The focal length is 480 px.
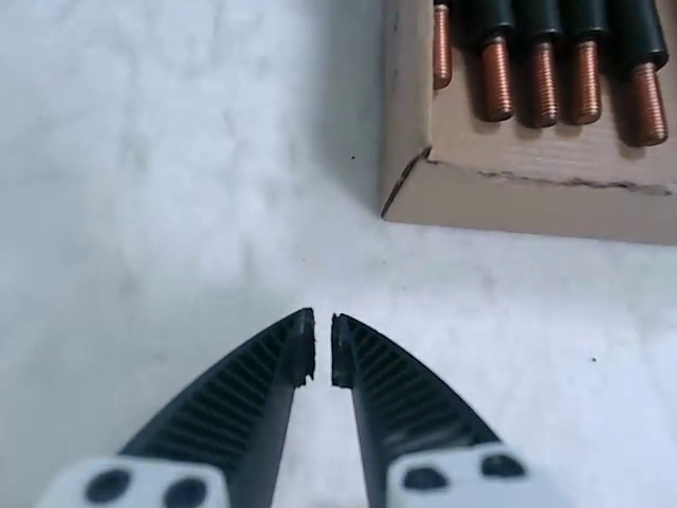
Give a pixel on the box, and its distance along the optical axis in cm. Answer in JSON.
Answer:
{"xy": [528, 201], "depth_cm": 14.8}

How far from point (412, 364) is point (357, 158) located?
0.092 meters

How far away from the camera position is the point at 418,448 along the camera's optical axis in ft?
0.280

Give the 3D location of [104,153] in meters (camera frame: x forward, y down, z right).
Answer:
(0.165, -0.035, -0.084)

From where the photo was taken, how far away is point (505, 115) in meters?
0.176

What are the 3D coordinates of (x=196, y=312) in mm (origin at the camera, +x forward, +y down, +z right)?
(157, 19, -50)

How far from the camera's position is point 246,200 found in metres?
0.169

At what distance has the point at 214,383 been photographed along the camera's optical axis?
10.3 centimetres

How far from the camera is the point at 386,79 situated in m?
0.180

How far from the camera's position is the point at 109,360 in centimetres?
15.0

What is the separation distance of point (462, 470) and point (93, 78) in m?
0.175

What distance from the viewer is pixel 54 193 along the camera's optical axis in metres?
0.160

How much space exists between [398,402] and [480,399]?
0.250ft

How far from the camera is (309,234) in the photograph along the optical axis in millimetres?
169

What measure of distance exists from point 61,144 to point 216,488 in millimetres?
141

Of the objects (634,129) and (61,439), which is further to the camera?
(634,129)
